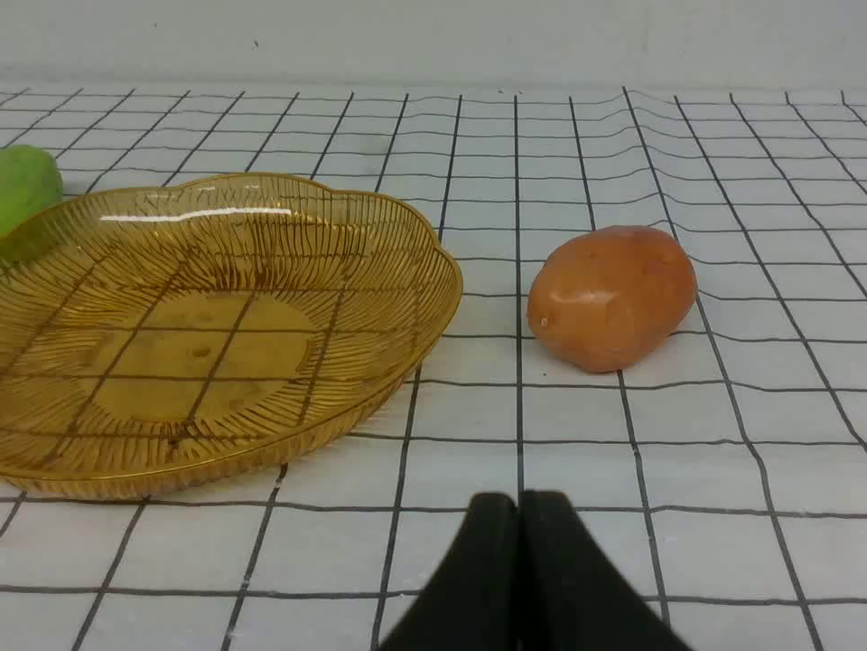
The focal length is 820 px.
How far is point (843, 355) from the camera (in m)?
0.397
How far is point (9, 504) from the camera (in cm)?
31.4
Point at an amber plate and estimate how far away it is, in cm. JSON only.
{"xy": [404, 272], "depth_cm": 42.6}
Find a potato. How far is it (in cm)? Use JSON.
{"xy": [611, 298], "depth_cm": 35.6}
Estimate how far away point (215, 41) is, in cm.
72.1
